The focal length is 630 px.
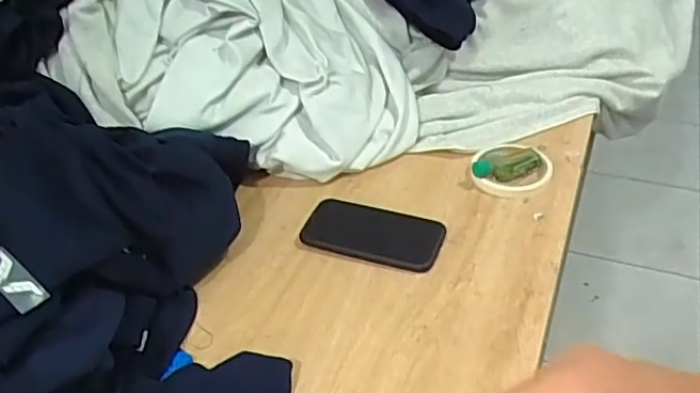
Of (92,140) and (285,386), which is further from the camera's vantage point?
(92,140)

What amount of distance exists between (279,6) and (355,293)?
0.405m

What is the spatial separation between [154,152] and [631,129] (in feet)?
2.522

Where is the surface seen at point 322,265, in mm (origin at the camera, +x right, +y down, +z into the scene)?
(-30, 75, 683)

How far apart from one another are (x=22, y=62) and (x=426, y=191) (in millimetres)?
527

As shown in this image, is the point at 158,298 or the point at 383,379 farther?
the point at 158,298

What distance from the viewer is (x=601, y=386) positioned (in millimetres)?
224

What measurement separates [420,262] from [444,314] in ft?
0.237

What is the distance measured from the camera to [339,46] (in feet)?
2.782

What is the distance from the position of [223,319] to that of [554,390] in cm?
45.3

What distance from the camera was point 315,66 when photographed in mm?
815

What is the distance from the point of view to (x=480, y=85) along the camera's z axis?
88.9 cm

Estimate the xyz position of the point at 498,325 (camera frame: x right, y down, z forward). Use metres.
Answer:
(0.140, 0.121, 0.590)

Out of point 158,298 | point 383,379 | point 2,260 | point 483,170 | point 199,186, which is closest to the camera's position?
point 2,260

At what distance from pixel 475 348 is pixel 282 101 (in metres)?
0.392

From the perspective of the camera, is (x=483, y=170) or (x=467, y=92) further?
(x=467, y=92)

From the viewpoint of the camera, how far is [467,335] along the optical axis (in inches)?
23.10

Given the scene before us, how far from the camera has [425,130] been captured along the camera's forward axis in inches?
33.01

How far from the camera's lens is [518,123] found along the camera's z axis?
0.849 m

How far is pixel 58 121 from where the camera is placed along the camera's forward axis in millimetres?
709

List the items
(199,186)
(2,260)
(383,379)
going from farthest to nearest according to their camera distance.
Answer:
(199,186), (383,379), (2,260)

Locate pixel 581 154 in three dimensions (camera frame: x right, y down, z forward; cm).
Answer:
(29.3, -5.3, 79.4)

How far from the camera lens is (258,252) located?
70.5cm
